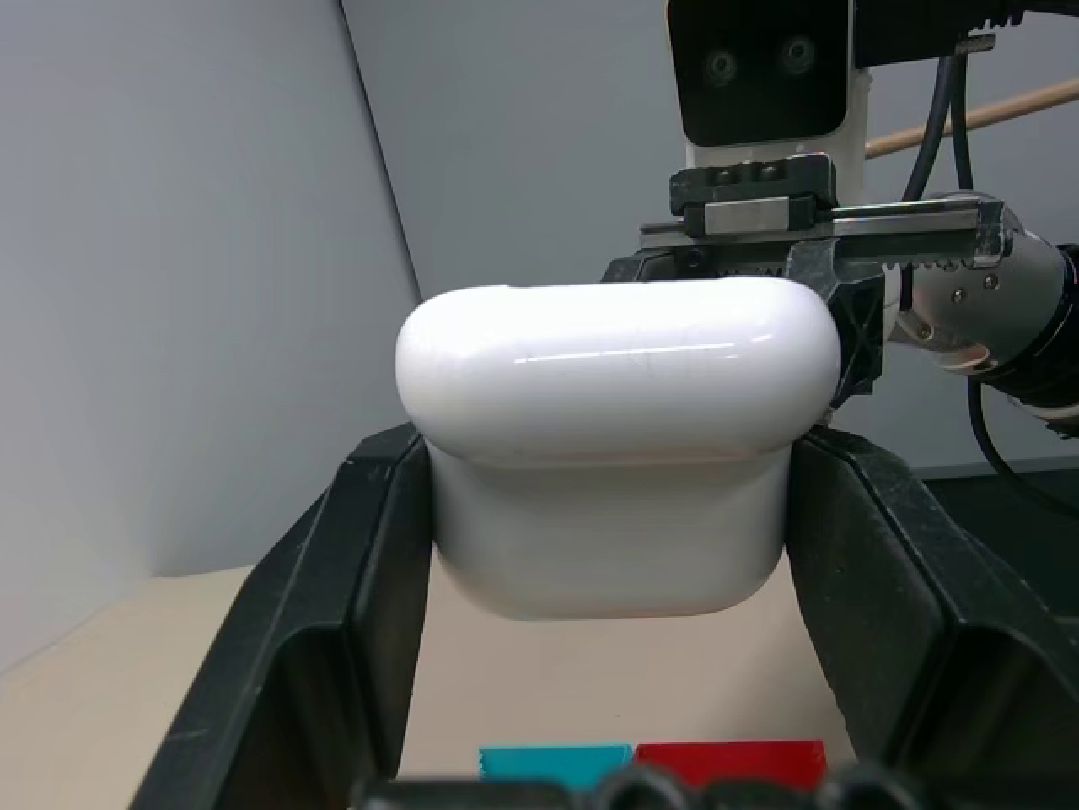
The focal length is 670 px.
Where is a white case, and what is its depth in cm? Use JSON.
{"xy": [617, 444], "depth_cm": 7.6}
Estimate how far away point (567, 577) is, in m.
0.09
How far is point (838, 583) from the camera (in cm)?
7.6
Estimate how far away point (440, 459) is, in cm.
8.7
